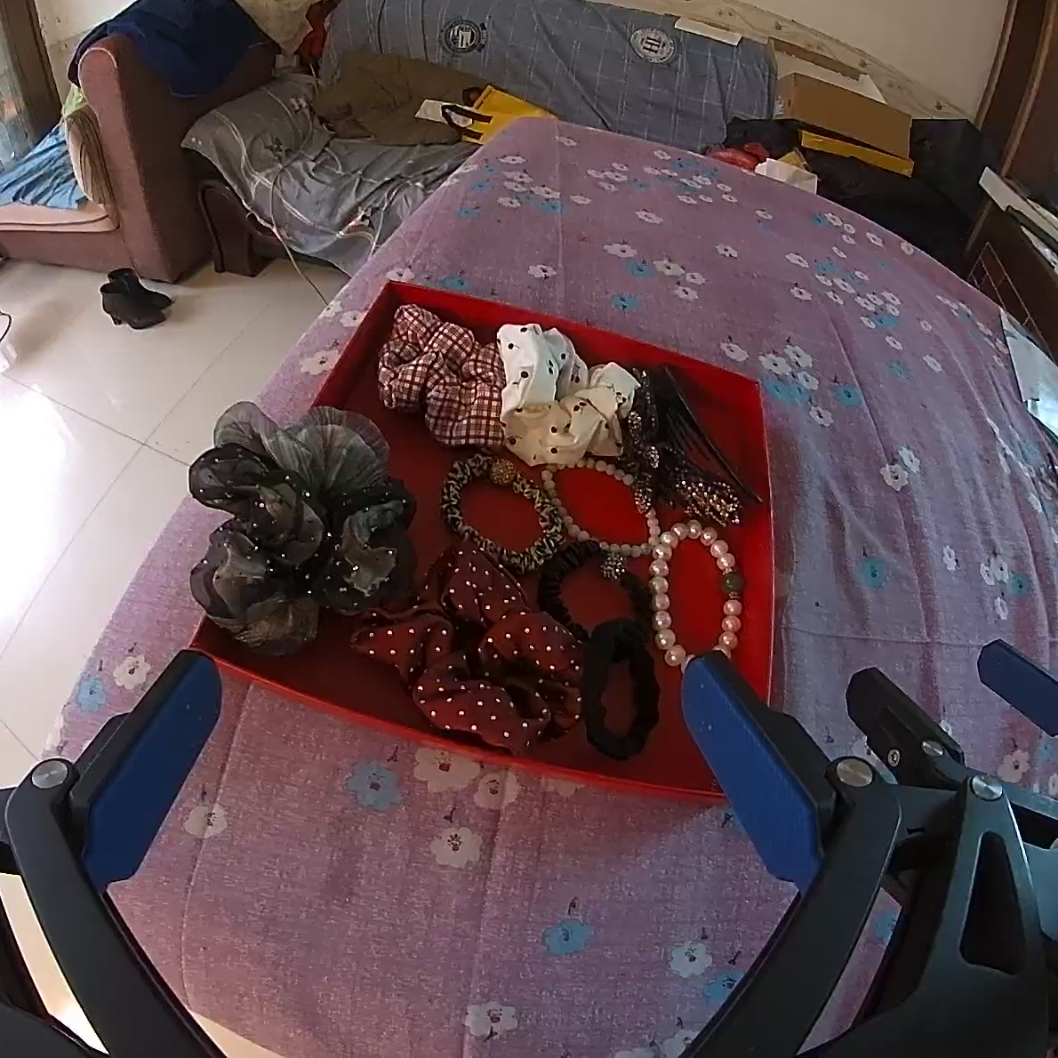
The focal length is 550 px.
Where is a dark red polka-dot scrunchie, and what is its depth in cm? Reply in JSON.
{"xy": [484, 662], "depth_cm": 21.3}
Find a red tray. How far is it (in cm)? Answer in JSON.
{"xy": [331, 678], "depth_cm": 21.2}
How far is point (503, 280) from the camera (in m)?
0.386
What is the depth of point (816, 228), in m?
0.494
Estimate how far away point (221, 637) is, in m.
0.205
